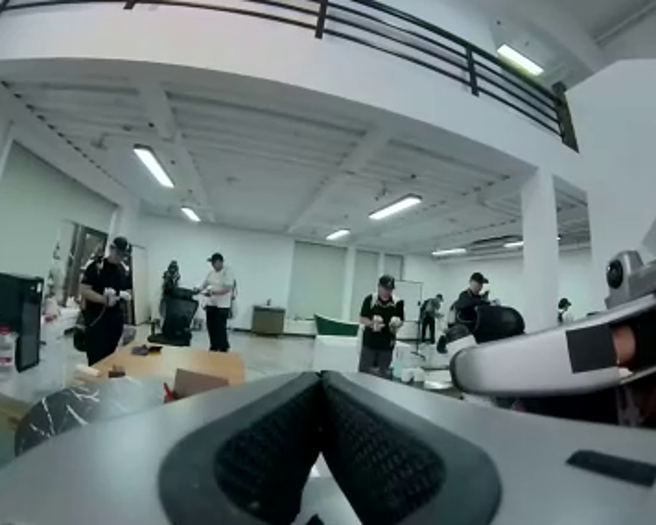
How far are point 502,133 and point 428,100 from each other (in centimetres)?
88.2

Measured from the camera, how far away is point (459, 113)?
7.106 feet

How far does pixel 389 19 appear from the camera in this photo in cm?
217.0

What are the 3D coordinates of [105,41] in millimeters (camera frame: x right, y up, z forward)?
(-1711, 1671, 1397)

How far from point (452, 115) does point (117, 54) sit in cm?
277.9

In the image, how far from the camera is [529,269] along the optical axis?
2.499 meters

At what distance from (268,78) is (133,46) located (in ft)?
3.595

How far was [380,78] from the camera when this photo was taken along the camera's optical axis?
6.457 feet

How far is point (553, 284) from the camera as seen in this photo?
93.57 inches

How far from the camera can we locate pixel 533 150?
2.418 meters

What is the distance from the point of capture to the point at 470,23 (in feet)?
8.530

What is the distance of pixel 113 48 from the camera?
1412mm

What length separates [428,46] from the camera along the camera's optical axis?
229.7 centimetres

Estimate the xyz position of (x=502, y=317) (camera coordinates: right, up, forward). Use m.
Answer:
(1.115, -0.368, 1.620)

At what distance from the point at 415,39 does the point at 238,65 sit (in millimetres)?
1846

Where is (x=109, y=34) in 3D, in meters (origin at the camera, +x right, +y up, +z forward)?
(-1.716, 1.762, 1.410)
